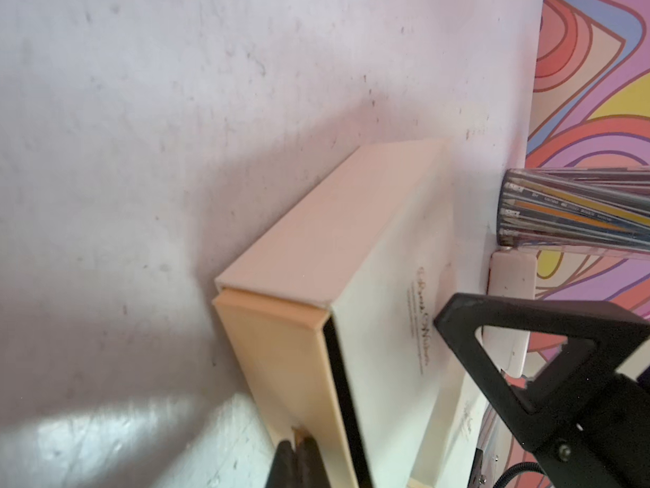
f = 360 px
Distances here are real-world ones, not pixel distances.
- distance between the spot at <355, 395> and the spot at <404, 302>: 34 millimetres
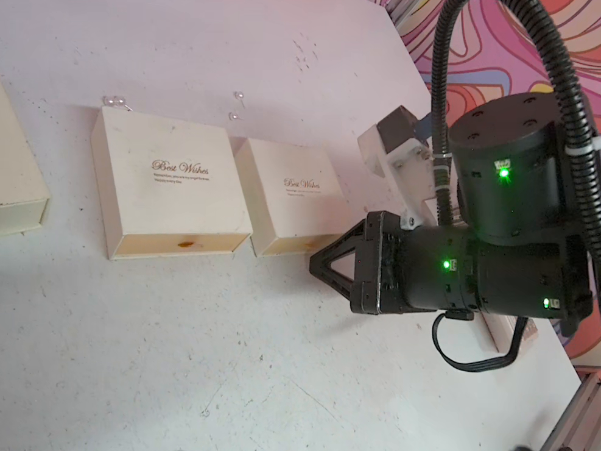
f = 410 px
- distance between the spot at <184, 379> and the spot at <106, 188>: 129 millimetres
